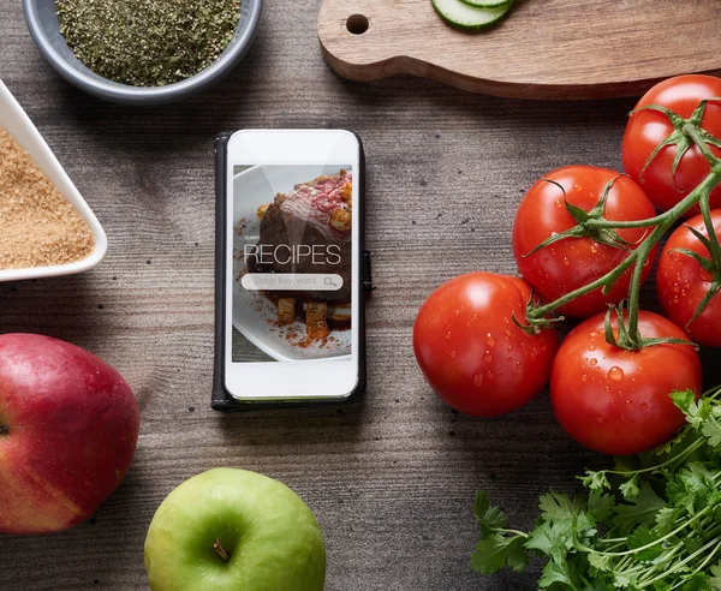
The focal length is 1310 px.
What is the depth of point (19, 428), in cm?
54.6
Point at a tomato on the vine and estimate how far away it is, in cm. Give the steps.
Position in the image: (583, 250)
Endpoints: (558, 310), (600, 168)
Size in pixels = sqrt((600 - 558)^2 + (310 - 168)^2) = 148 px
Physical size: about 6.2 cm
Distance = focal length * physical size / size in pixels = 1310 * 6.2 / 148 = 54.9 cm
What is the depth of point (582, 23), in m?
0.603
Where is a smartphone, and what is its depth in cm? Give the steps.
Position in the image: (290, 269)
Endpoints: (287, 404), (292, 130)
Size in pixels = sqrt((292 - 287)^2 + (404 - 130)^2) = 274 px
Physical size: about 12.6 cm
Distance = focal length * physical size / size in pixels = 1310 * 12.6 / 274 = 60.2 cm
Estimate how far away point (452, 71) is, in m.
0.603
